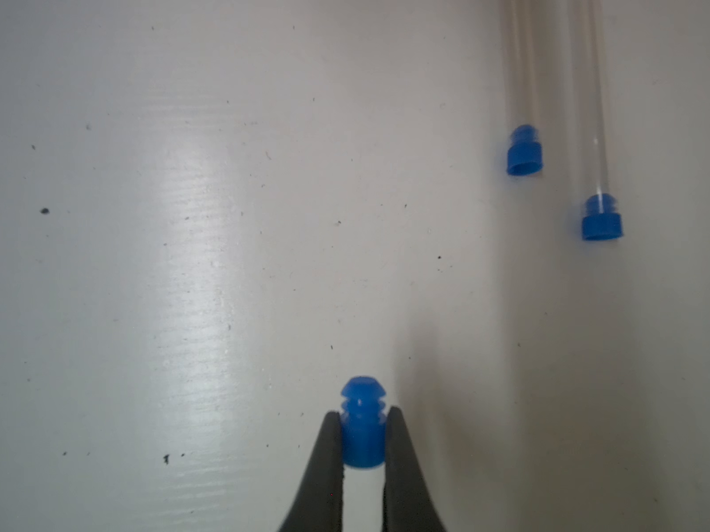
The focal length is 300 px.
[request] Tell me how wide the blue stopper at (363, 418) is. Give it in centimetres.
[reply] 1.3 centimetres.
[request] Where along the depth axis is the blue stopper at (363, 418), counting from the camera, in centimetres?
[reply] 8.8 centimetres.
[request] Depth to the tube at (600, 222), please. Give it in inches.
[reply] 5.9 inches.
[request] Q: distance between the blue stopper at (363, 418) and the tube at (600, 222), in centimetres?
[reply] 14.9 centimetres.
